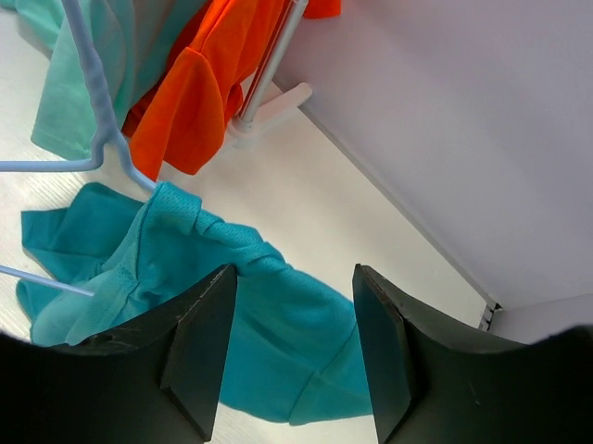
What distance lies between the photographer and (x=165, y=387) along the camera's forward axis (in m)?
0.072

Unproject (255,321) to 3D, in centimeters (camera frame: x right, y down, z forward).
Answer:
(-1.9, 4.9, 17.9)

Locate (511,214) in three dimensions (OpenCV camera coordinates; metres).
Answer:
(0.372, -0.011, 0.615)

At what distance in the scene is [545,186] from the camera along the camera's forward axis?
55.6 cm

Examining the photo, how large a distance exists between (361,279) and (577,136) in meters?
0.532

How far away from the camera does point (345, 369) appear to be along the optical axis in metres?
0.177

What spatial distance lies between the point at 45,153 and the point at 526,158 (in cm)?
67.9

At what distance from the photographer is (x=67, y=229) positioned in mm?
429

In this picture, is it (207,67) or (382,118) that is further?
(382,118)

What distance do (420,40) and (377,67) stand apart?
8.2 cm

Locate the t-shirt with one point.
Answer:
(279, 333)

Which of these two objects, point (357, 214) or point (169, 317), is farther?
point (357, 214)

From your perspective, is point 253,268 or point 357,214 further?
point 357,214

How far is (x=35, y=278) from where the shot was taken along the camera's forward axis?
39.8cm

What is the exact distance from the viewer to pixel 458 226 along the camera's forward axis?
0.696 metres

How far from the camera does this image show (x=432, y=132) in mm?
615

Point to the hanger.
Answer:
(100, 119)

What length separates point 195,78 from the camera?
299 millimetres

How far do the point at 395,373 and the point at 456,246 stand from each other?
0.707m
